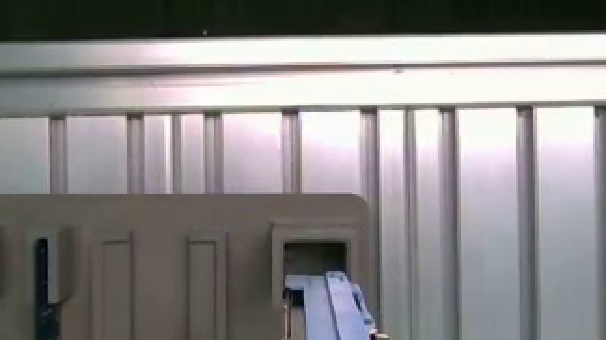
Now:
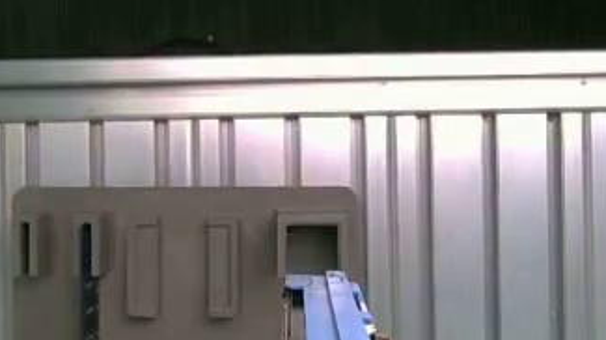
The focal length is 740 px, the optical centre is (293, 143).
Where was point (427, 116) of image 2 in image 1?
[452, 111]
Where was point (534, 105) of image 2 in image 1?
[579, 97]
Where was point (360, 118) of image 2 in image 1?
[372, 113]
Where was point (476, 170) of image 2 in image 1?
[510, 175]
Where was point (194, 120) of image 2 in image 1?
[175, 115]
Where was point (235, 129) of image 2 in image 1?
[223, 126]
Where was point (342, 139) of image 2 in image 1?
[350, 138]
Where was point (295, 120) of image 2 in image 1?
[295, 115]
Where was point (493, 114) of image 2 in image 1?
[530, 108]
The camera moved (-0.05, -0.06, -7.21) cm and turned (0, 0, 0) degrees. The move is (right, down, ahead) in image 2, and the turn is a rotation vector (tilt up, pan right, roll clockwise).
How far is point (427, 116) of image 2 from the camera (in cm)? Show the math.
Match in image 1: (452, 111)
Lens distortion: small
Without the rotation = (452, 111) rotated by (0, 0, 0) degrees = (452, 111)
Parallax in x = 452 - 427 = 25 px
Pixels from centre = 452 - 293 = 159 px
Depth = (focal length * move right - pixels from centre * move ahead) / parallax = (740 * (-0.05) - 159 * (-7.21)) / 25 = (-37 - (-1146.39)) / 25 = 1109.39 / 25 = 44.4 cm
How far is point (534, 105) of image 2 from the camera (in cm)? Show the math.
Match in image 1: (579, 97)
Lens distortion: small
Without the rotation = (579, 97) rotated by (0, 0, 0) degrees = (579, 97)
Parallax in x = 579 - 534 = 45 px
Pixels from centre = 579 - 293 = 286 px
Depth = (focal length * move right - pixels from centre * move ahead) / parallax = (740 * (-0.05) - 286 * (-7.21)) / 45 = (-37 - (-2062.06)) / 45 = 2025.06 / 45 = 45.0 cm
